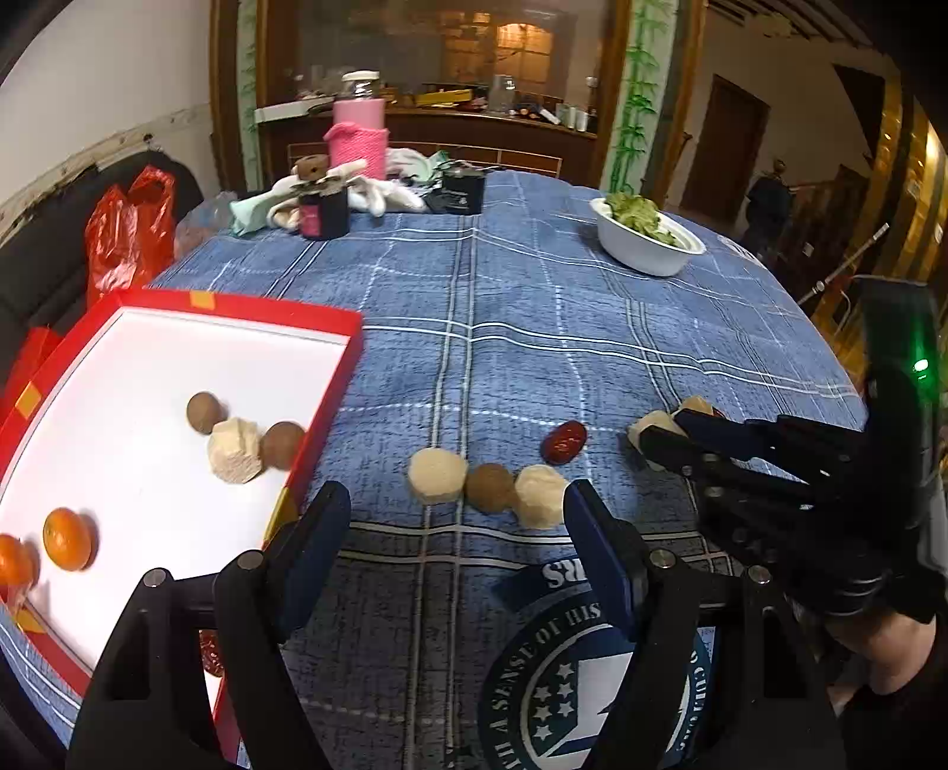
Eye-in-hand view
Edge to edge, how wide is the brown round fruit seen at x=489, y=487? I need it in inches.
roughly 0.9 inches

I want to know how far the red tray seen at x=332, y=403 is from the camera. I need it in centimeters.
It's roughly 18.6 centimeters from the lens.

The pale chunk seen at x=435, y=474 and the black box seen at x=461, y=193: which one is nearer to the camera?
The pale chunk, it seems.

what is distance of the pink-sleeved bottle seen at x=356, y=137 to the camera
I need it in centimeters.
37.7 centimeters.

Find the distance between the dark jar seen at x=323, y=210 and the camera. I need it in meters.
Roughly 0.327 meters.

